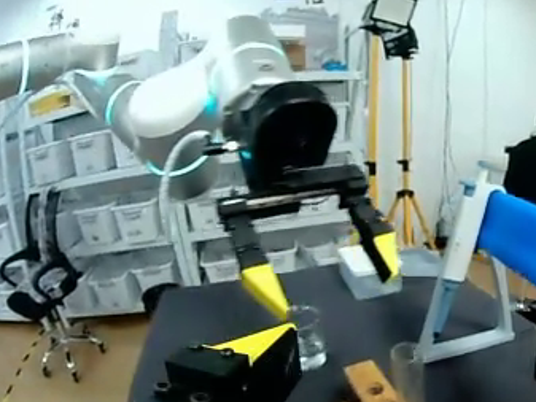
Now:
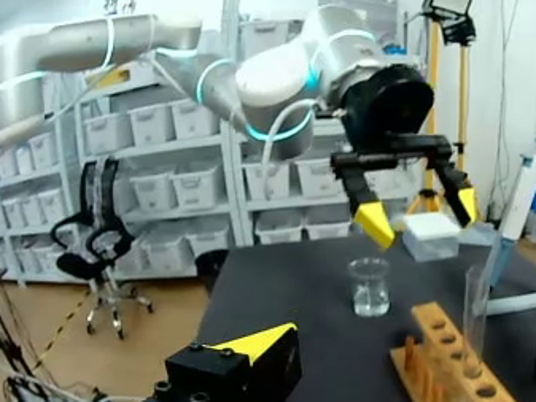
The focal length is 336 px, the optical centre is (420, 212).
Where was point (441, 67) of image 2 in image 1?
[382, 82]
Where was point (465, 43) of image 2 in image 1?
[407, 56]
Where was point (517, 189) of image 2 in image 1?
[460, 221]
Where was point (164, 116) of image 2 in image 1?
[104, 143]
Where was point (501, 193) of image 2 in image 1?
[450, 209]
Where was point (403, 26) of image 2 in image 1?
[344, 40]
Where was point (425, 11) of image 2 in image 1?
[366, 24]
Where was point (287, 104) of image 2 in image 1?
[182, 134]
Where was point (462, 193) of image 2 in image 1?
[377, 239]
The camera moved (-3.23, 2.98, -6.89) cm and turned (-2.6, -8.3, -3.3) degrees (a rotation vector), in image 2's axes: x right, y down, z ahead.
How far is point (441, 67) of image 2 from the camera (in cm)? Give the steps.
Match in image 1: (382, 82)
Lens distortion: too large to triangulate
Depth ≈ 241.1 cm
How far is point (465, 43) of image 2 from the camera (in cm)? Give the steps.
Match in image 1: (407, 56)
Lens distortion: too large to triangulate
Depth ≈ 197.9 cm
